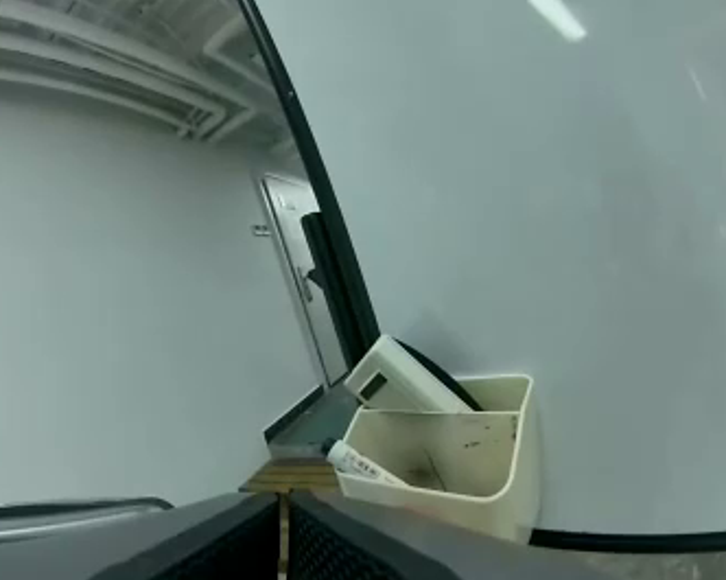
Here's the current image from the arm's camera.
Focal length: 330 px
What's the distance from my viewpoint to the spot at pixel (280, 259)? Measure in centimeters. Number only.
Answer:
272
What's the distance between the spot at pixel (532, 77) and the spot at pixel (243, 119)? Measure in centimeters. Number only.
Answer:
250
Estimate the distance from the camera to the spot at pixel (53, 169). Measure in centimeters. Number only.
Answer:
112
